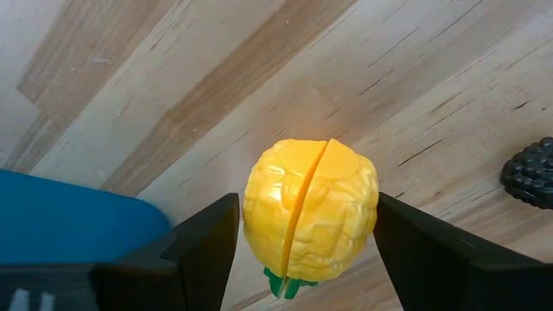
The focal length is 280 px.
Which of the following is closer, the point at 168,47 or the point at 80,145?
the point at 168,47

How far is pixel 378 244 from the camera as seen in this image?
0.321 feet

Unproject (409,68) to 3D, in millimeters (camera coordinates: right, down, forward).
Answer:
(49, -34, 107)

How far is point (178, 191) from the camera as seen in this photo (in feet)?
0.459

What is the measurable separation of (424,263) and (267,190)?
1.91 inches

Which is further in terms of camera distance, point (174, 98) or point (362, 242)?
point (174, 98)

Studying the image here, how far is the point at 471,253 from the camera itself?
0.061m

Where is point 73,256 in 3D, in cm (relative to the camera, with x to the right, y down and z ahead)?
(-7.5, 3.6, 9.9)

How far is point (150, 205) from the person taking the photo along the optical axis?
0.471 ft

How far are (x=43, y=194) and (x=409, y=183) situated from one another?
0.551ft

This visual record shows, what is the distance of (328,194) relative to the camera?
0.084 metres

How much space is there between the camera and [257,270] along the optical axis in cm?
15.9

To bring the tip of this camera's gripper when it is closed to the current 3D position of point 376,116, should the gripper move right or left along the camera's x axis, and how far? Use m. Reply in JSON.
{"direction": "right", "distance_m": 0.028}

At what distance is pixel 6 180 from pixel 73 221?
51mm

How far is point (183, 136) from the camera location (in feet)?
0.419

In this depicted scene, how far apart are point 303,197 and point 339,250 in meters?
0.021

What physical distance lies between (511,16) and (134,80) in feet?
0.480

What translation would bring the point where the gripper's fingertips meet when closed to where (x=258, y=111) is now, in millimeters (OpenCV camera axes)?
(-20, -38, 11)

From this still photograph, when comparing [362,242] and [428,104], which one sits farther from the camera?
[428,104]

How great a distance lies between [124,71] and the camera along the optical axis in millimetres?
119

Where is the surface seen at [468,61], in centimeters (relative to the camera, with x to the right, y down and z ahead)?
(7.0, -3.5, 10.4)

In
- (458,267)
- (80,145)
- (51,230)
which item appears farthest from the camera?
(80,145)

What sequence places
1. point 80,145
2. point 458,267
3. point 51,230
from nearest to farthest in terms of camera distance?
1. point 458,267
2. point 51,230
3. point 80,145

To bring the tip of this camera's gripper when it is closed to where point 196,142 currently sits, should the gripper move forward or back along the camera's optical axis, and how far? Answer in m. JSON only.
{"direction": "forward", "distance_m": 0.019}

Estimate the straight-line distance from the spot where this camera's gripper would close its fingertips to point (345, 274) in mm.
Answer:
65

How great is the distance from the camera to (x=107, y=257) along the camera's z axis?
0.345 feet

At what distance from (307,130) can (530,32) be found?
0.087 metres
